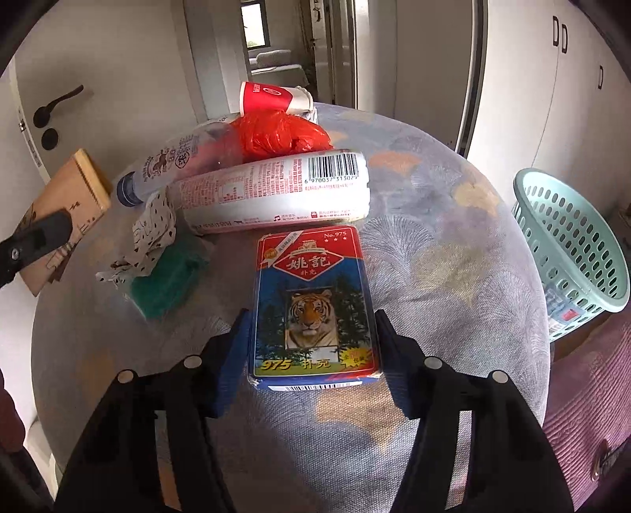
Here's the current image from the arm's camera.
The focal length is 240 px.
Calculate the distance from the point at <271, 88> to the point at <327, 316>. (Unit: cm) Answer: 23.8
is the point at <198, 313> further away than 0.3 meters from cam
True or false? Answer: false
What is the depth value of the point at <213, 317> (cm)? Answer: 13.6
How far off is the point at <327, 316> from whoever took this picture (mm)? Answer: 108
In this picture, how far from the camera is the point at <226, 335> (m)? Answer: 0.091
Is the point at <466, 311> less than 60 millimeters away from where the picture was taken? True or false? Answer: false
